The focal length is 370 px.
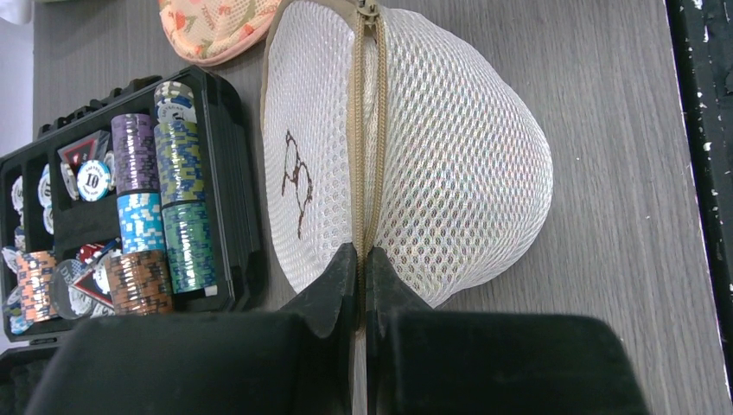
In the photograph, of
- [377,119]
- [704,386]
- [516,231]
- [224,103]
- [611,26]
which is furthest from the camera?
[224,103]

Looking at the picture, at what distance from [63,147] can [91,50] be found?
0.542ft

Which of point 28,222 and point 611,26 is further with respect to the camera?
point 28,222

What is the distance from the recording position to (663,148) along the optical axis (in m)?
0.224

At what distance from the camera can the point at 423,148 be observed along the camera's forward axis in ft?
0.464

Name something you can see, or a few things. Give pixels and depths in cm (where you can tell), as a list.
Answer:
- tan zip band (366,130)
- table (622,130): 23.3 cm

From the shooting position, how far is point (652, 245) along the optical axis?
0.223 metres

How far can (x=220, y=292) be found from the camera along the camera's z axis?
0.954 ft

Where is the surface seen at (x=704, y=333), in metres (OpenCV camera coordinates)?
(0.193, 0.070, 0.211)

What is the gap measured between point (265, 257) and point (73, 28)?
43.2cm

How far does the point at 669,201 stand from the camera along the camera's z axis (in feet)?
0.725

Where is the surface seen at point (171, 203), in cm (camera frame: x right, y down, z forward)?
(-15.3, -0.5, 29.3)

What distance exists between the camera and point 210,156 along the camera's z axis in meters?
0.299

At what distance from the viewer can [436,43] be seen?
15.6cm

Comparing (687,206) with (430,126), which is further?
(687,206)

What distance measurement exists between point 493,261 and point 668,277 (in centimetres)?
12.4

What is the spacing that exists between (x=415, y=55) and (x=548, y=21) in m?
0.170

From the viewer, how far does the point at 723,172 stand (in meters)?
0.212
